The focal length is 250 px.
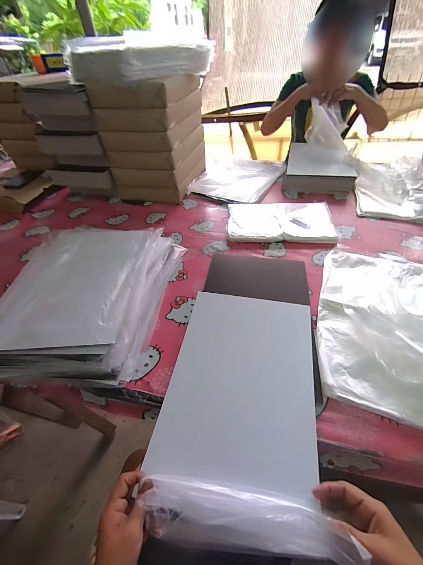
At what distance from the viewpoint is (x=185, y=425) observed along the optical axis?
43.0 centimetres

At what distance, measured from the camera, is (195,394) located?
46.2cm

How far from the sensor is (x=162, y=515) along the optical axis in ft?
1.077

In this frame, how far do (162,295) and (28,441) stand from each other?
1.267 metres

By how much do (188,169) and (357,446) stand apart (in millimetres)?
1016

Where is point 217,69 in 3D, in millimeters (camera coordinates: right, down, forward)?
(37, -1318, 1567)

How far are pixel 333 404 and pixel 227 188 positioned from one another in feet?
2.790

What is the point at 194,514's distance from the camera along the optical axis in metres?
0.322

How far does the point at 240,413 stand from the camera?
0.446 m

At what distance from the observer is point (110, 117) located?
84.0 centimetres

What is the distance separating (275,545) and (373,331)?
377 mm

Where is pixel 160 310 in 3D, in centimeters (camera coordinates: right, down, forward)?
(-12.2, 6.7, 59.7)

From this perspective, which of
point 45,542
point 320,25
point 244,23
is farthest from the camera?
point 244,23

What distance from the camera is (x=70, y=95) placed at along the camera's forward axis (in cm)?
106.9

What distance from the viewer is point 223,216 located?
0.885 meters

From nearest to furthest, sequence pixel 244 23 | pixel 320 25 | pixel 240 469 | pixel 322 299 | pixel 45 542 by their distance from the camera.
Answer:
pixel 240 469 < pixel 322 299 < pixel 45 542 < pixel 320 25 < pixel 244 23

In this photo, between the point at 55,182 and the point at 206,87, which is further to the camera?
the point at 206,87

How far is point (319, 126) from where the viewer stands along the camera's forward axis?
109.2 cm

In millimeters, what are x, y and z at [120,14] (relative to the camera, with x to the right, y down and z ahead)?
(-637, -1874, 1765)

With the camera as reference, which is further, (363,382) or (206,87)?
(206,87)

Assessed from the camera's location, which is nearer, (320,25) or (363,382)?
(363,382)

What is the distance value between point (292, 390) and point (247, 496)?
17.4 centimetres

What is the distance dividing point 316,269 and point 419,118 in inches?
62.43
